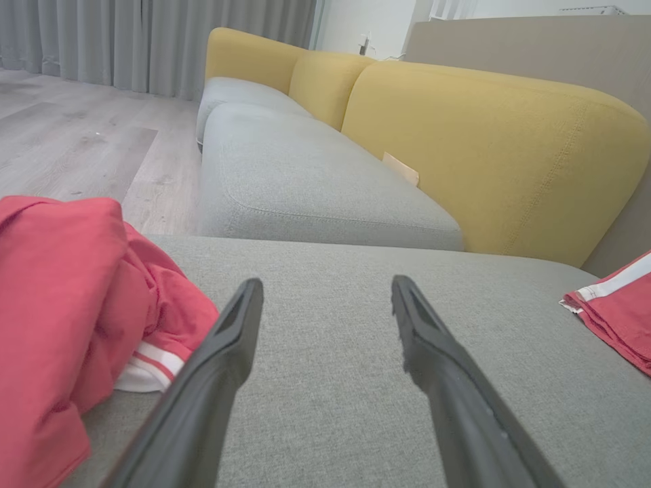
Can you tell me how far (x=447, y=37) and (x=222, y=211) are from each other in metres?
1.400

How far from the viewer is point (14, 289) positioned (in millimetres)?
139

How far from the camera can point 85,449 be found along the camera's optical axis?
0.126 m

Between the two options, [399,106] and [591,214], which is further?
[399,106]

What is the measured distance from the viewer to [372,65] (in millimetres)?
1469

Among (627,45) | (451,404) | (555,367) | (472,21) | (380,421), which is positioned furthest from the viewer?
(472,21)

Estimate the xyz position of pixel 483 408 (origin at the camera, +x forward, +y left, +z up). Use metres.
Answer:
(0.059, -0.029, -0.030)

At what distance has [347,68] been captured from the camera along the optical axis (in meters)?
1.600

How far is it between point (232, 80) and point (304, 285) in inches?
93.31

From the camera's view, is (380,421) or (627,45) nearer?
(380,421)

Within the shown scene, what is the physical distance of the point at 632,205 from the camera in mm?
754

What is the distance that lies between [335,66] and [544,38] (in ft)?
3.216

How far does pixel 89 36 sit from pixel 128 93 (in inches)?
22.41

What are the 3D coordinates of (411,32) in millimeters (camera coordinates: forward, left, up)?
(1709, -442, 1080)

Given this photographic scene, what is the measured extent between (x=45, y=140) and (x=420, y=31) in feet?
6.070

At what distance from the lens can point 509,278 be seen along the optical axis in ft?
1.502

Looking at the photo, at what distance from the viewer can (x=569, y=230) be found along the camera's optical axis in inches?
28.63

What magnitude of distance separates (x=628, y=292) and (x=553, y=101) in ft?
1.527

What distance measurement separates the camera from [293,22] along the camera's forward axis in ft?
10.696

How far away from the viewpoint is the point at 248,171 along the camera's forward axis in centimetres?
68.1

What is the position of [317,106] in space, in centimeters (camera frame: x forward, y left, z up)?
(190.7, 4.6, 77.7)

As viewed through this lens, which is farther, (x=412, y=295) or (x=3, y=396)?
(x=3, y=396)

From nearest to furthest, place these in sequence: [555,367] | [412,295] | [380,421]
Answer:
[412,295], [380,421], [555,367]
